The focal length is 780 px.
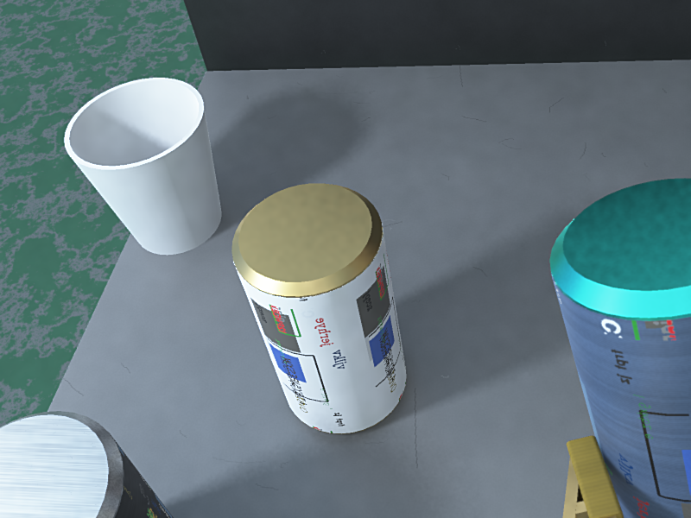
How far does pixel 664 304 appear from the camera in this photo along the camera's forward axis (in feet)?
0.55

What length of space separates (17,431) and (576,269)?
0.741 ft

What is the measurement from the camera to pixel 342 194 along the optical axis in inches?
13.61

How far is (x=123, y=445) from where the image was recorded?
1.377 feet

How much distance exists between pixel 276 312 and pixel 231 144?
0.902ft

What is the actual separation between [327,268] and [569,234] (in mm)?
138

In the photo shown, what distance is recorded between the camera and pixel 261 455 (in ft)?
1.32

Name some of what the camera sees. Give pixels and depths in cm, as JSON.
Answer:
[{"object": "cup", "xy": [160, 185], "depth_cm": 45.4}]

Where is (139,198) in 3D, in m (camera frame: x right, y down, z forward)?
(-0.121, -0.035, 0.460)

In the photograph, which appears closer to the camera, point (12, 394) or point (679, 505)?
point (679, 505)

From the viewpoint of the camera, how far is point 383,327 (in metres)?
0.36

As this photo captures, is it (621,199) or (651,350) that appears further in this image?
(621,199)

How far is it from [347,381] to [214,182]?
0.629 feet

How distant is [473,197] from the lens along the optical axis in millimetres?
504

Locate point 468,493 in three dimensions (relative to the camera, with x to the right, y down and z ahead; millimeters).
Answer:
(59, 112, 374)

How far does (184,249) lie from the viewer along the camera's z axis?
0.51 m

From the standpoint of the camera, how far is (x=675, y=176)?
490 millimetres
